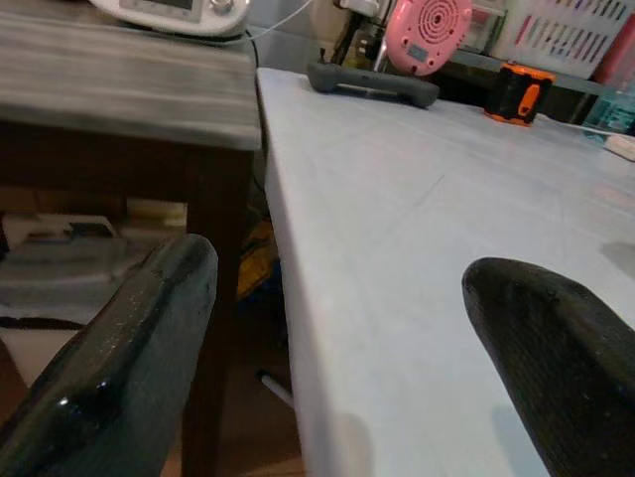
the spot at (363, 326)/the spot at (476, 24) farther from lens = The spot at (476, 24).
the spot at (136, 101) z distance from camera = 38.4 centimetres.
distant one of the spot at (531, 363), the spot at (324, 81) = The spot at (324, 81).
